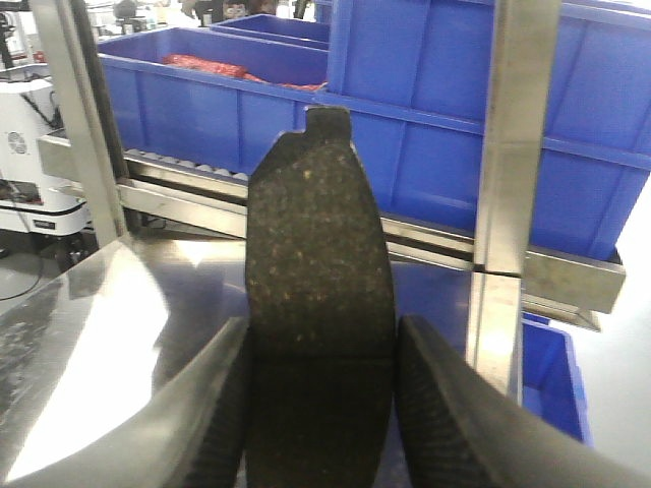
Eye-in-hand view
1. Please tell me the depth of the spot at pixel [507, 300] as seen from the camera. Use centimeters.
61.3 centimeters
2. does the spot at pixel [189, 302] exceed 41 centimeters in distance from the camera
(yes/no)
yes
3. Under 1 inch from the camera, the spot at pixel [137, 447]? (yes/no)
no
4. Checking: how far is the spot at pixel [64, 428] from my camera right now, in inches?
18.0 inches
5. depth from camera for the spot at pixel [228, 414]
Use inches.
3.5 inches
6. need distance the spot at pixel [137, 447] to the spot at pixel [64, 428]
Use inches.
18.4 inches
